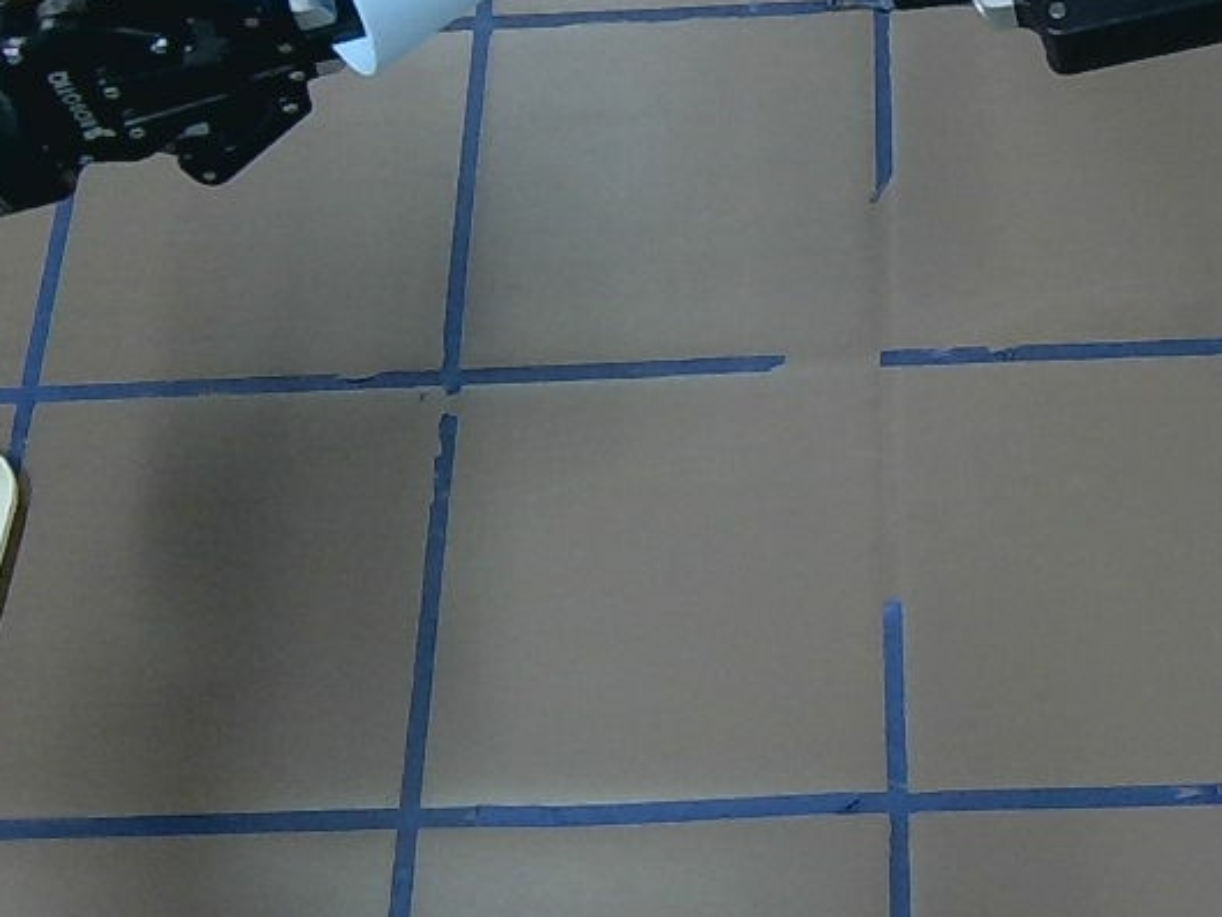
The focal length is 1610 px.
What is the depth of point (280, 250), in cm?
93.5
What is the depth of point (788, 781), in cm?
79.3
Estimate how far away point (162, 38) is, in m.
0.53
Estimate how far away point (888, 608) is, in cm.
82.7
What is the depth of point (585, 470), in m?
0.87
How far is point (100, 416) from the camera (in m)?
0.90
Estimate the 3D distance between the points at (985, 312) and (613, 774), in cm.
31.7
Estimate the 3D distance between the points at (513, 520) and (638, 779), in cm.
15.6
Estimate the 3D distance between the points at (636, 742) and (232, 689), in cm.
21.3
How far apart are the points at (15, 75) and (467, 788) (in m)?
0.42
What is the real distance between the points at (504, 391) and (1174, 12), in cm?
52.8
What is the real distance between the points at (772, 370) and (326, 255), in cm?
27.4
